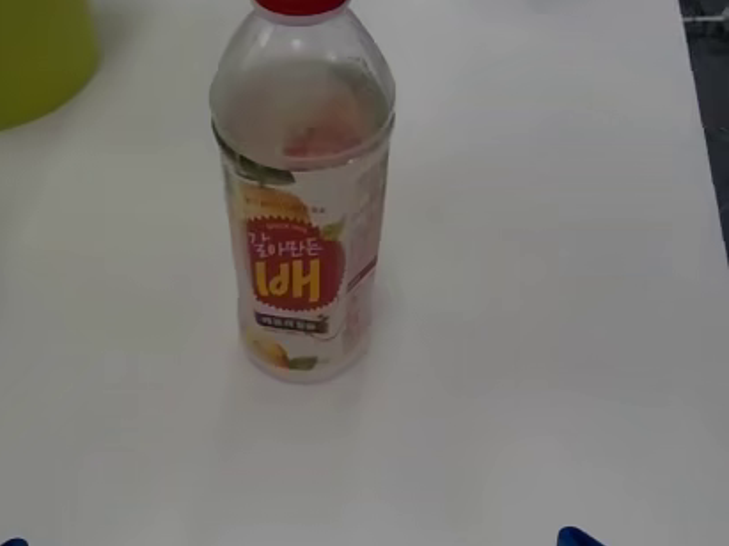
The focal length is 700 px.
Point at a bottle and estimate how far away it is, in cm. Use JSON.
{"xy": [302, 112], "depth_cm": 23.0}
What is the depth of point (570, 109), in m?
0.474
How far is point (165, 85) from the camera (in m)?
0.494
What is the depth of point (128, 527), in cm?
31.6
